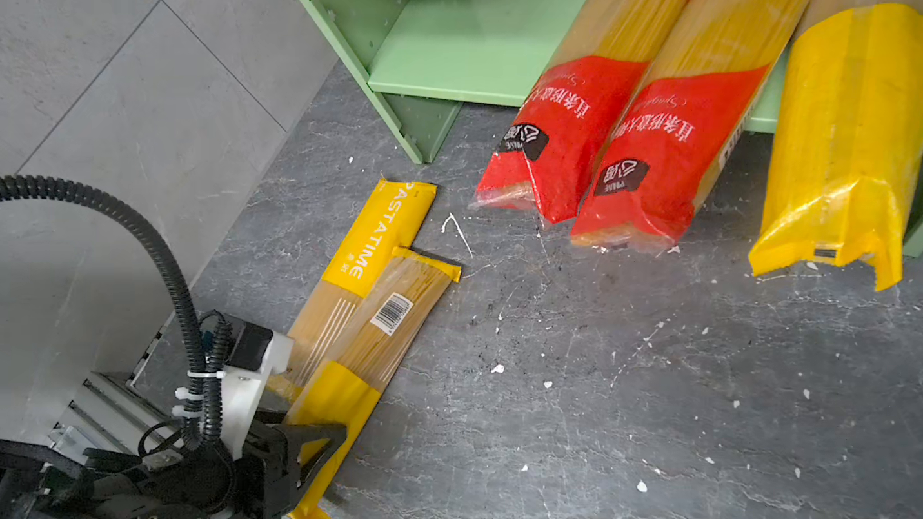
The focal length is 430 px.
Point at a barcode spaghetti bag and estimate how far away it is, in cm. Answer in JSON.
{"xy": [541, 167], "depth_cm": 28.0}
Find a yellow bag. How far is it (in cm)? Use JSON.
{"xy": [867, 49], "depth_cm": 24.1}
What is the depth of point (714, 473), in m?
0.333
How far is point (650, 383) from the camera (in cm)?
37.1
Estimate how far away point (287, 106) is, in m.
0.709
